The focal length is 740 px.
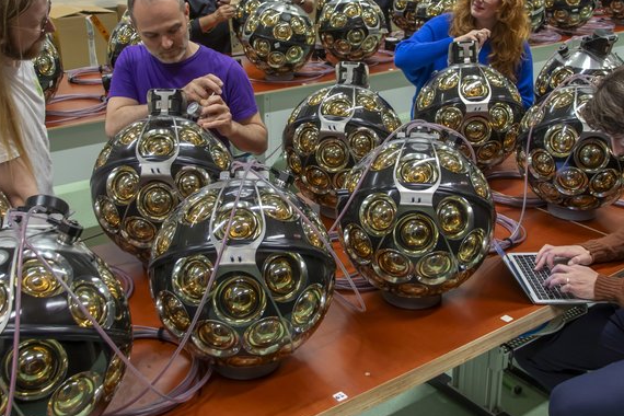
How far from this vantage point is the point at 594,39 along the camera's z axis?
8.65ft

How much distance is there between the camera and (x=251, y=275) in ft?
4.58

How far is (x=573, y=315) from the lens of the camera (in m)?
2.02

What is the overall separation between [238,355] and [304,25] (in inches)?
102

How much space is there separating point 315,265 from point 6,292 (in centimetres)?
56

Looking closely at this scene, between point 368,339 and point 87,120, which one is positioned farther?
point 87,120

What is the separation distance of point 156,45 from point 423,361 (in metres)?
1.36

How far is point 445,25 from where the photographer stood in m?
3.20

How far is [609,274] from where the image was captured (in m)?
2.04

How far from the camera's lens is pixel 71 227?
1.34 meters

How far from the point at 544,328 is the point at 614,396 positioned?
0.40 metres

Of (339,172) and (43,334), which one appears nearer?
(43,334)

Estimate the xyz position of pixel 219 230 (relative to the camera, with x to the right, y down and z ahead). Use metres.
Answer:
(-0.17, 0.04, 1.41)

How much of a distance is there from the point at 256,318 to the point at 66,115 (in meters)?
2.45

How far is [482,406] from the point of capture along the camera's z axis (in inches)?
108

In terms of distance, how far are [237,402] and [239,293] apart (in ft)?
0.80

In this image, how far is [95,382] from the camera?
1.28m

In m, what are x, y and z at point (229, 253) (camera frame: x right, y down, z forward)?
(-0.15, 0.08, 1.38)

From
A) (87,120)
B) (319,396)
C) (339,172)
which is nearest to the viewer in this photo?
(319,396)

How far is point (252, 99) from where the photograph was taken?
2.56m

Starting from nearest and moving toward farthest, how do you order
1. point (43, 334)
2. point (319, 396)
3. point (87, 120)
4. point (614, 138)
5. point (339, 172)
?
1. point (43, 334)
2. point (319, 396)
3. point (614, 138)
4. point (339, 172)
5. point (87, 120)

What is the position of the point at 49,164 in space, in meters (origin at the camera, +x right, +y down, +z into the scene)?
(-0.75, -0.13, 2.15)
